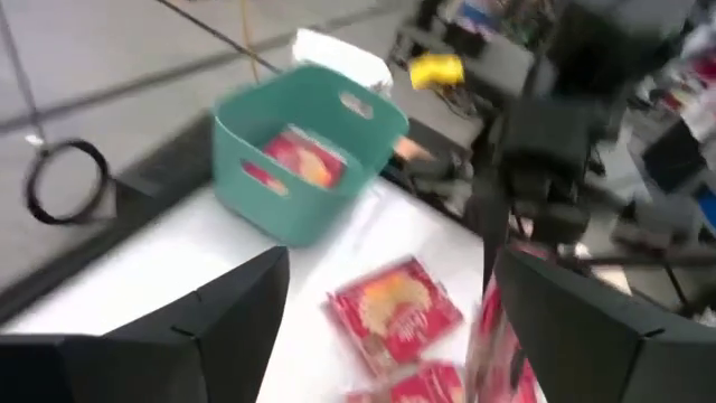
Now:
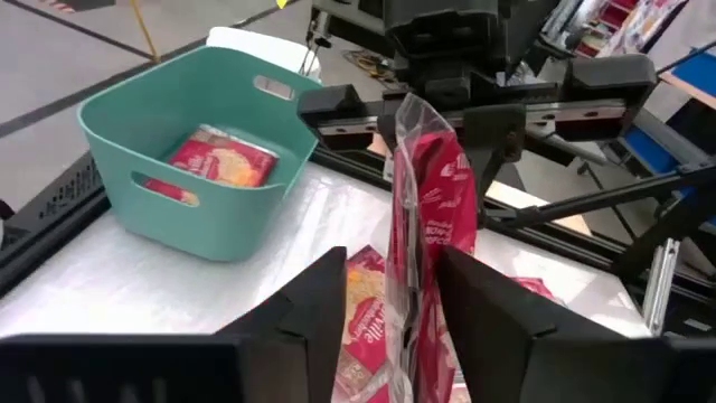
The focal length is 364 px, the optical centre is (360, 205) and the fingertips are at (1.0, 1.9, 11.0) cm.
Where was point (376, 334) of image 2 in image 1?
[408, 334]
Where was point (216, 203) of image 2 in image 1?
[300, 196]
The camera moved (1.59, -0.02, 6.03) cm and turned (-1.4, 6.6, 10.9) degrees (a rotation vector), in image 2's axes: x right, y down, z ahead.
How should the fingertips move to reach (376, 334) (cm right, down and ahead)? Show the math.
Match in image 1: (408, 334)
Lens distortion: small
Corrected for the turn = (408, 334) rotated by (1.4, -6.6, -10.9) degrees = (388, 315)
Parallax in y = 315 - 334 = -19 px
Pixels from centre = 315 - 205 = 110 px
Depth = (focal length * move down - pixels from centre * move ahead) / parallax = (364 * (-0.02) - 110 * 6.03) / (-19) = (-7.28 - 663.3) / (-19) = -670.58 / (-19) = 35.3 cm
Right of the camera = (x - centre x) * depth / focal length = (376 - 360) * 35.3 / 364 = 1.6 cm
Down from the camera = (y - centre y) * depth / focal length = (334 - 205) * 35.3 / 364 = 12.5 cm
From the fingertips = (right, down, depth) - fingertips = (1.6, 12.5, 35.3) - (1.0, 1.9, 11.0) = (0.6, 10.6, 24.3) cm
Between the fingers? no
